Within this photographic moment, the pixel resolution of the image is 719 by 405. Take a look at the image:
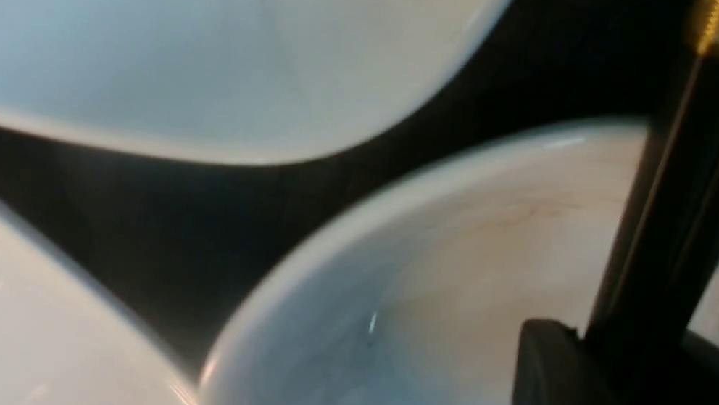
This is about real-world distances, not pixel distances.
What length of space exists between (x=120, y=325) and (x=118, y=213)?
2.3cm

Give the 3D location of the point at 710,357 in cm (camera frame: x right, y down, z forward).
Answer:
(4.6, 2.0, 8.7)

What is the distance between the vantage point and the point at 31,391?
0.528ft

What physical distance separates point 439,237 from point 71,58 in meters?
0.068

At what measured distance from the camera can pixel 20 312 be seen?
0.144 meters

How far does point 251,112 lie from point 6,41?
3.4 centimetres

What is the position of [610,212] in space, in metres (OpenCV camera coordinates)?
(0.045, 0.002, 0.118)

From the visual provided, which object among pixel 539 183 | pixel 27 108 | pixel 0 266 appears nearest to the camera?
pixel 27 108

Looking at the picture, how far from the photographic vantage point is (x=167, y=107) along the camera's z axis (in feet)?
0.300

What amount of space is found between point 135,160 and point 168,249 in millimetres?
21

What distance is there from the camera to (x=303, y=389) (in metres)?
0.139

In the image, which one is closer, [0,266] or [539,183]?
[539,183]

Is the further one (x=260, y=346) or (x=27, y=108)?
(x=260, y=346)

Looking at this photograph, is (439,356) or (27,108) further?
(439,356)

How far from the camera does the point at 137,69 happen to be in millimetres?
92

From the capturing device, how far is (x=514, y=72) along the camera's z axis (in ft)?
0.359

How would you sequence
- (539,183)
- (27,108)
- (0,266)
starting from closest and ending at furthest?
(27,108)
(539,183)
(0,266)

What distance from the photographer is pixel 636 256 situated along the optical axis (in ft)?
0.295

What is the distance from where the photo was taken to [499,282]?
0.131 meters

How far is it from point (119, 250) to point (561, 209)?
88 millimetres

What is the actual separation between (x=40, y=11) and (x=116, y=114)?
18 mm

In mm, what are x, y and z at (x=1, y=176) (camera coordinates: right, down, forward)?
(-69, -5, 127)
